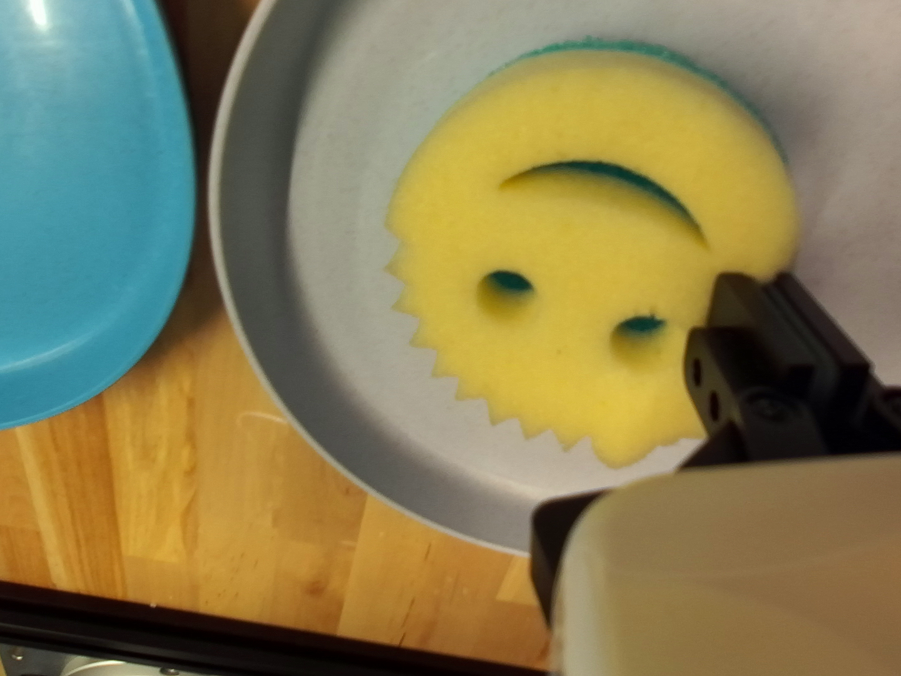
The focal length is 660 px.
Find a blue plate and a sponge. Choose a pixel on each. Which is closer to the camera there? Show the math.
Blue plate: at (27, 226), depth ≈ 20.6 cm
Sponge: at (565, 239), depth ≈ 15.5 cm
Compare the depths: 15.5 < 20.6
Closer: sponge
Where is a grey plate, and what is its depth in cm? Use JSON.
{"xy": [891, 162], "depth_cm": 18.5}
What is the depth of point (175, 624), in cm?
35.2
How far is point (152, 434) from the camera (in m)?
0.263
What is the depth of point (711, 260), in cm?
14.9
